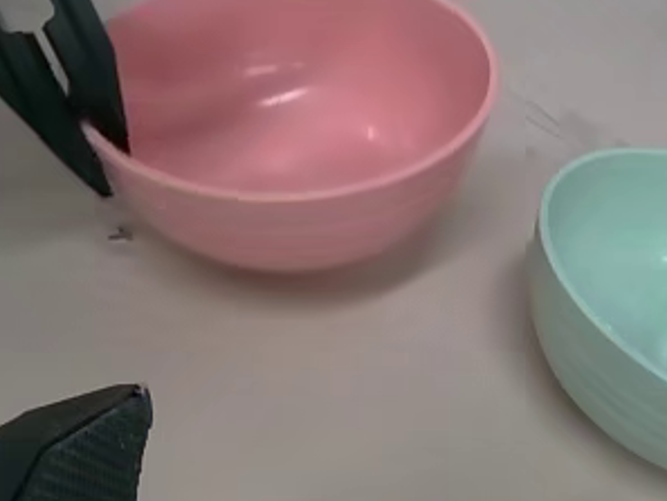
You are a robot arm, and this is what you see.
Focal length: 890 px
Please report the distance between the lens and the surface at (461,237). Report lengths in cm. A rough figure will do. about 34 centimetres
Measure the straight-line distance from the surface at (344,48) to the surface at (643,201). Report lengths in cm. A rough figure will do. about 13 centimetres
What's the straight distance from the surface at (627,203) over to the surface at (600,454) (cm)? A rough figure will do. about 9 centimetres
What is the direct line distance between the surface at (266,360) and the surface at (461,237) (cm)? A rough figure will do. about 10 centimetres
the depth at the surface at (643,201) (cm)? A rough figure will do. about 31 centimetres
